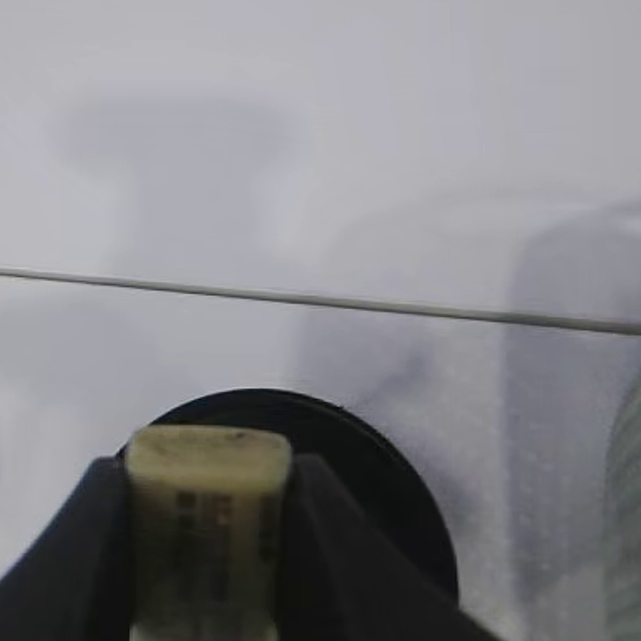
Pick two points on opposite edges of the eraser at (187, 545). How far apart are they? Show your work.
Physical span ≈ 1.9 cm
Endpoints: (137, 545), (278, 545)
Apparent span = 278 - 137 = 141 px
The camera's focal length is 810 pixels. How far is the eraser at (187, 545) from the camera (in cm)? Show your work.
Depth = focal length × physical span / apparent span = 810 × 1.9 / 141 = 10.9 cm
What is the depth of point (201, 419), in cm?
18.9
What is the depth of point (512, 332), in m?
0.286
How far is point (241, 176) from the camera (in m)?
0.328
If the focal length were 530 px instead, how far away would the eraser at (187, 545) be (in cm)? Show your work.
Depth = focal length × physical span / apparent span = 530 × 1.9 / 141 = 7.1 cm
